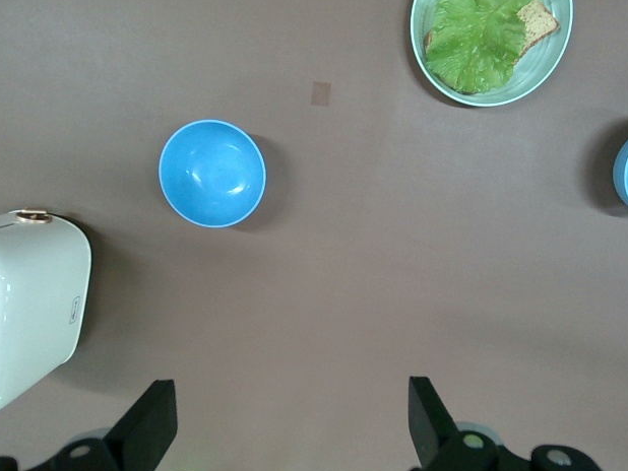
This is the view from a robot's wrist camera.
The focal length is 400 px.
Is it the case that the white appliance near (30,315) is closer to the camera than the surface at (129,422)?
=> no
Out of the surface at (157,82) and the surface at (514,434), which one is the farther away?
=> the surface at (514,434)
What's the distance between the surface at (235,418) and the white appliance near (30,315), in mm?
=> 333mm
